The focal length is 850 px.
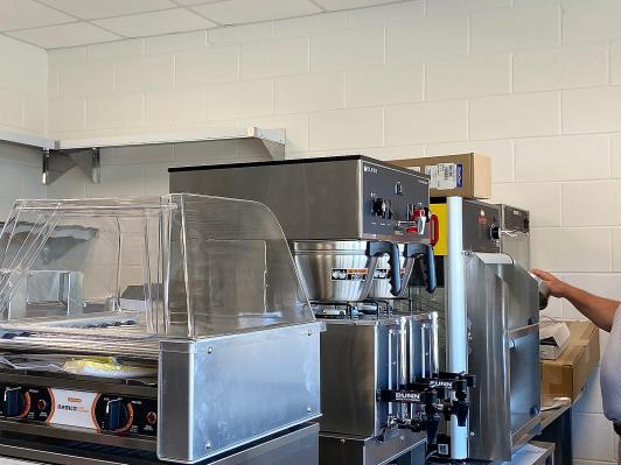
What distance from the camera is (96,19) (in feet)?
14.0

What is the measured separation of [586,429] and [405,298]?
1761 millimetres

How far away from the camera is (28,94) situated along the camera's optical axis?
473cm

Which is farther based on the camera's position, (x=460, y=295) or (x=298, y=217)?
(x=460, y=295)

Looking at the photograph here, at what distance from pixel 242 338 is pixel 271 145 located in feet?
9.56

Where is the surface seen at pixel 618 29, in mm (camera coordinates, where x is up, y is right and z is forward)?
(858, 1295, 3688)

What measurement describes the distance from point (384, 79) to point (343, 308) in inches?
94.9

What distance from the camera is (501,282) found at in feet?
7.83

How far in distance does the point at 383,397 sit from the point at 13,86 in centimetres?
358

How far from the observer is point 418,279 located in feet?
7.69

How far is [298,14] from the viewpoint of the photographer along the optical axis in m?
4.23

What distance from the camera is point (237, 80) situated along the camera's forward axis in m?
4.39

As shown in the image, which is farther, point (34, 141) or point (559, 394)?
point (34, 141)

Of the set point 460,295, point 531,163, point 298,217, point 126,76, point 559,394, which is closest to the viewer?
point 298,217

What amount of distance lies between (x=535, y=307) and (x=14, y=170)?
3072 millimetres

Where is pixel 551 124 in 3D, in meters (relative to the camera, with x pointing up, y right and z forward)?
(0.47, 1.05, 3.78)

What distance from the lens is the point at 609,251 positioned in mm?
3652

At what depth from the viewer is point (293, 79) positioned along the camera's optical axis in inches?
168

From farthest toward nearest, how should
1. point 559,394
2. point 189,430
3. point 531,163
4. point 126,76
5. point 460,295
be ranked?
point 126,76 → point 531,163 → point 559,394 → point 460,295 → point 189,430

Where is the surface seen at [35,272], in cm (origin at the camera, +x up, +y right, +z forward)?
(-7, -51, 155)

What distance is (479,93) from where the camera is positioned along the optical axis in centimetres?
391

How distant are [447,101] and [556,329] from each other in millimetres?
1181

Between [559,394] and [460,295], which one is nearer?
[460,295]
